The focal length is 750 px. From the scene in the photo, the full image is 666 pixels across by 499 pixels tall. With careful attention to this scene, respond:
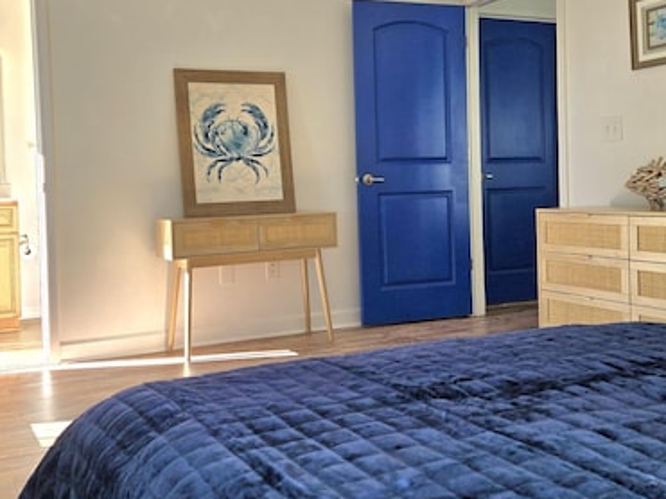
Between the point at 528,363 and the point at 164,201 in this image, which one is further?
the point at 164,201

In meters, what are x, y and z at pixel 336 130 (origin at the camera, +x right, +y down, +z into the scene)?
(0.02, -0.78, 4.86)

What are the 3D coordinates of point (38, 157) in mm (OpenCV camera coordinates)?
(-1616, -507, 4040)

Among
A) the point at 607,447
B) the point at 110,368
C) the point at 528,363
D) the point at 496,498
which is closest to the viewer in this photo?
the point at 496,498

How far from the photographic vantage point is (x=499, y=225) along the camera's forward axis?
5.68 m

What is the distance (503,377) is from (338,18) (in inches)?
156

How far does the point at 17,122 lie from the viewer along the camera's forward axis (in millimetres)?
5692

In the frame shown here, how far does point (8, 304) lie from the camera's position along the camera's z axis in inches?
202

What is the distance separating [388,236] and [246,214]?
1.02m

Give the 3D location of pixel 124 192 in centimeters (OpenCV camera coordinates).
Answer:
(-119, -32, 424)

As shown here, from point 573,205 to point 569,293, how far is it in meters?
0.77

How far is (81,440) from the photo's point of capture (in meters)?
1.16

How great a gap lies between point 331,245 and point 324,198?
482 mm

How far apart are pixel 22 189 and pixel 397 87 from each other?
3025 mm

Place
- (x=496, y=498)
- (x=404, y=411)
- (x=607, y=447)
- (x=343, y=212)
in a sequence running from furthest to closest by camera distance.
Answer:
(x=343, y=212)
(x=404, y=411)
(x=607, y=447)
(x=496, y=498)

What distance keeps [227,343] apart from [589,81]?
2.58 m

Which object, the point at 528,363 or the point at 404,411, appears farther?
the point at 528,363

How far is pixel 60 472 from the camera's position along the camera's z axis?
118 centimetres

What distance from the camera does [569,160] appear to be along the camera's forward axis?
4407mm

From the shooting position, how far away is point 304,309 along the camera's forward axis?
15.9 feet

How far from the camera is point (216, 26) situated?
14.6 ft

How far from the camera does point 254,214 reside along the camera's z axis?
4.49m

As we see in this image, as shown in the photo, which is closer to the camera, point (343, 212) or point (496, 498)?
point (496, 498)
